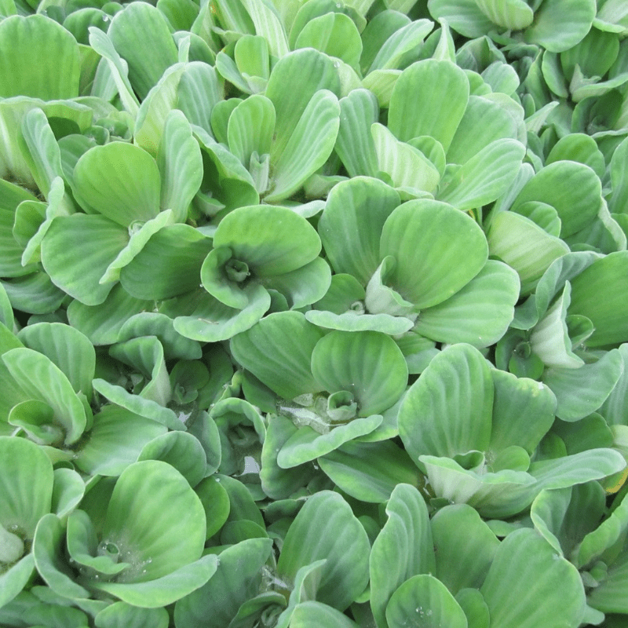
**Question:** Please estimate how far the rosette of leaves at column 410, row 268 lies from the green leaf at column 164, row 585. In centimeters, please.
**Answer:** 24.9 centimetres

**Question:** Distance from camera to the rosette of leaves at column 410, row 268: does it exceed 80 centimetres? (yes/no)
**Answer:** no

**Question:** Looking at this photo, what's the depth of the green leaf at column 164, row 585? In centimeters, please.
**Answer:** 49.5 centimetres

**Question:** What depth does the camera see point column 136, row 61 at? In centimeters, please.
**Answer:** 68.4 centimetres

**Question:** What's the length of the vector from point column 136, row 61 to point column 600, row 41? In centimeters, please.
**Answer:** 38.3 centimetres

**Question:** Can you tell if point column 290, row 222 is closer to the camera than point column 600, row 41? (yes/no)
**Answer:** yes

